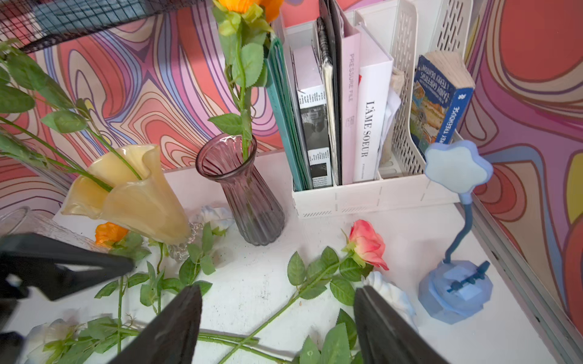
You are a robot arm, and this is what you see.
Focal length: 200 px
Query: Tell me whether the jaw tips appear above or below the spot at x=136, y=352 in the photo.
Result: Above
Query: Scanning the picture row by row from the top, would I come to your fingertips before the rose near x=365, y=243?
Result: No
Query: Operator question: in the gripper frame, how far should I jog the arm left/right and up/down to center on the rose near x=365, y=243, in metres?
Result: Right: 0.140 metres, down: 0.154 metres
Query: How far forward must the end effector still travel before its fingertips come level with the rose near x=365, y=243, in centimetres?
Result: 20.4 centimetres
